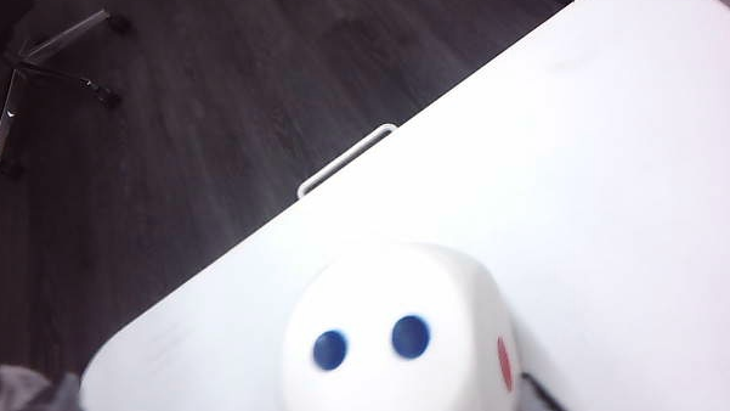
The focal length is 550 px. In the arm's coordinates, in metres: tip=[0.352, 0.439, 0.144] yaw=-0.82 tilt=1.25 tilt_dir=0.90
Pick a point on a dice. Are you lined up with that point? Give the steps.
Dice: pixel (402, 360)
Where the gripper would land if it went straight down: below the picture
Gap right in the picture ≈ -0.013 m
Gap up in the picture ≈ 0.038 m
Picture right, in the arm's axes = (cos(yaw), sin(yaw)) = (cos(-0.82), sin(-0.82)) = (0.682, -0.731)
Picture up, in the arm's axes = (-sin(yaw), cos(yaw)) = (0.731, 0.682)
Move = gap right · picture right + gap up · picture up = -0.013 · (0.682, -0.731) + 0.038 · (0.731, 0.682) = (0.019, 0.035) m
New position = tip + move = (0.352, 0.439) + (0.019, 0.035) = (0.371, 0.474) m
Distance to move = √(0.019² + 0.035²) = 0.040 m
Lined up (within 0.02 m)? 0.040 ≥ 0.02, so no
